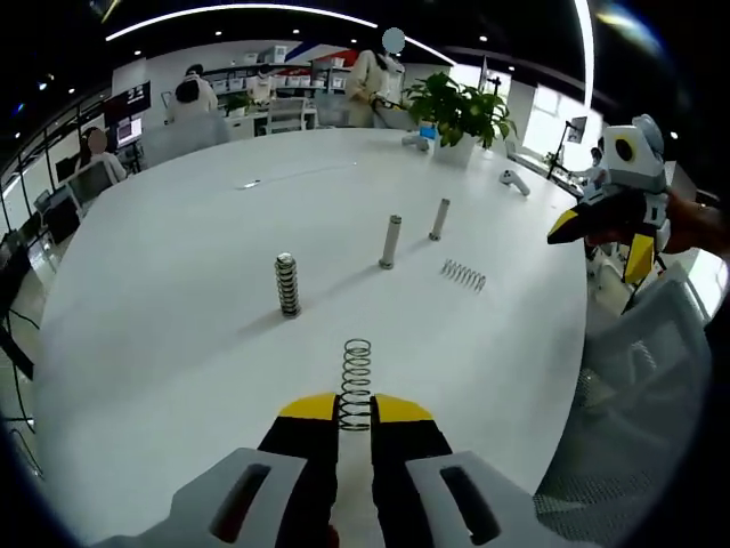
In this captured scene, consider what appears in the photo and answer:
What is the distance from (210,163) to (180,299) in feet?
1.817

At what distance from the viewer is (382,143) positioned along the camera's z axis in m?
0.828

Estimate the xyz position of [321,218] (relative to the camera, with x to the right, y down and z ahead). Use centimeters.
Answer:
(-5.2, -9.1, 32.3)

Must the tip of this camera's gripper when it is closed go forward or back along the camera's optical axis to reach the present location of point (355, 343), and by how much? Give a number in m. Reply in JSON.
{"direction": "forward", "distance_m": 0.072}

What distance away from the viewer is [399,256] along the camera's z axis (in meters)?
0.277

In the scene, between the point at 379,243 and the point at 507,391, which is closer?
the point at 507,391

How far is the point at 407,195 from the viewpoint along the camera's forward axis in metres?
0.422

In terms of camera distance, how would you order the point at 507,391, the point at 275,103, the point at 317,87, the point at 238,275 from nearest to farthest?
1. the point at 507,391
2. the point at 238,275
3. the point at 275,103
4. the point at 317,87

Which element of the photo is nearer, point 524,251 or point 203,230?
point 203,230

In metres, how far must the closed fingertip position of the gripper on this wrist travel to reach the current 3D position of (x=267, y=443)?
0.064

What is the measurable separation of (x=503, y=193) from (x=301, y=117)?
2803 millimetres

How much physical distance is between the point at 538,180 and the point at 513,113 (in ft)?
14.926

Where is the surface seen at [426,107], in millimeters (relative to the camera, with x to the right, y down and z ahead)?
(228, -597, 631)

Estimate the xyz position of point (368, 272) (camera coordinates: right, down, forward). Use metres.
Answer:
(0.011, -0.013, 0.251)

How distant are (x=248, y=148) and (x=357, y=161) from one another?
405 mm

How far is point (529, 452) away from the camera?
0.118 m

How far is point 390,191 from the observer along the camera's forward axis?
42.7 centimetres

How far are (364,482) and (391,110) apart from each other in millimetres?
1694

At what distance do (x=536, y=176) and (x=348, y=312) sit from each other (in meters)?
1.708

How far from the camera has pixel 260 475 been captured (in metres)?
0.048

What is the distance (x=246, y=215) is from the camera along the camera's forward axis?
31.7cm

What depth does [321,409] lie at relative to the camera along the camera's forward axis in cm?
8.6

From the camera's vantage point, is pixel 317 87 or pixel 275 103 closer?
pixel 275 103

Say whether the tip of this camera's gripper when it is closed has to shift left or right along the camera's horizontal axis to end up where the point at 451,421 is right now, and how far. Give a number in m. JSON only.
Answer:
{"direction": "right", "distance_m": 0.063}

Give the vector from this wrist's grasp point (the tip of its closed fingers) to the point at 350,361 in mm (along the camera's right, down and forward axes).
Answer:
(-9, -2, 58)

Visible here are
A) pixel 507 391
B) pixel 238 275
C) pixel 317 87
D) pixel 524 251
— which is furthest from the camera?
pixel 317 87

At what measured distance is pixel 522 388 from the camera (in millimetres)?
161
